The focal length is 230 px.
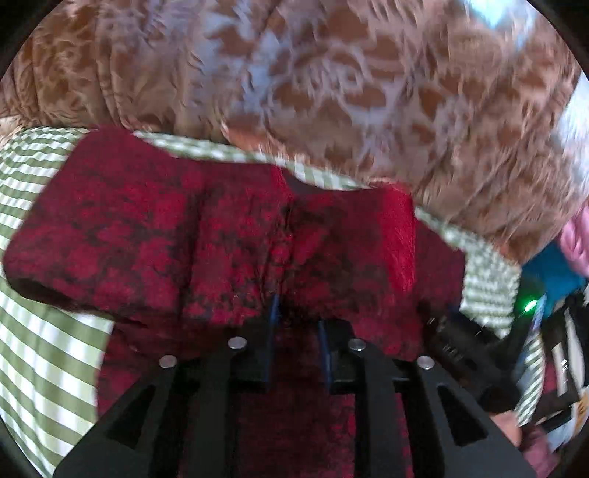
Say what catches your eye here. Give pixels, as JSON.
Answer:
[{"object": "garment", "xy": [147, 228]}]

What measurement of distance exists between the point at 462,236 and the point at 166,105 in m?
0.66

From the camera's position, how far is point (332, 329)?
0.09 meters

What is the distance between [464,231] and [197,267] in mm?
621

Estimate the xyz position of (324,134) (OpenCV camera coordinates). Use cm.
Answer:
(4.7, -17.1, 31.4)

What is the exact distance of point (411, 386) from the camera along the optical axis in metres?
0.06

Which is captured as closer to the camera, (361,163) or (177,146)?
(177,146)

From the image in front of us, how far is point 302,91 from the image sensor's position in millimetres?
256

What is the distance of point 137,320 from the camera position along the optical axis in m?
0.12

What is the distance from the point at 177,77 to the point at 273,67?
5.06 inches

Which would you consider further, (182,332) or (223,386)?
(182,332)

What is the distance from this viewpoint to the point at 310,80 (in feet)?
0.79

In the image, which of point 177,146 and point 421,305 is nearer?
point 421,305

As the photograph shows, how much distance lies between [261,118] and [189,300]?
0.28 metres

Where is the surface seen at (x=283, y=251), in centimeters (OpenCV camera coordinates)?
(-0.9, 0.4, 18.9)

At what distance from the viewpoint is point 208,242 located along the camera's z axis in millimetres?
173

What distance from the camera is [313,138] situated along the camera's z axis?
32.3cm

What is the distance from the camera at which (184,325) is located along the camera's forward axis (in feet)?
0.44
